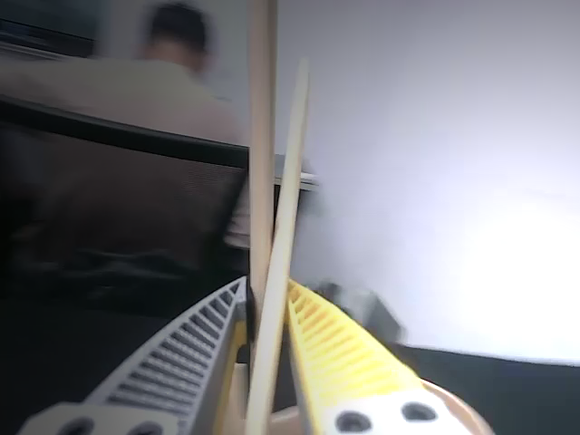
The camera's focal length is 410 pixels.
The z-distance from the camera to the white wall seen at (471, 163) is one hundred thirty-four centimetres.
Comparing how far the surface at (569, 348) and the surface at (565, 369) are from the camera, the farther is the surface at (569, 348).
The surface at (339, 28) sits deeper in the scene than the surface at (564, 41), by one hundred two centimetres.
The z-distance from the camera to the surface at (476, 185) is one hundred thirty centimetres.
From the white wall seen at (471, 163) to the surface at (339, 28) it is one hundred sixteen centimetres.
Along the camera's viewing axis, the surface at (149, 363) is nine centimetres out.
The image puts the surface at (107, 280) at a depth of seventy-one centimetres.
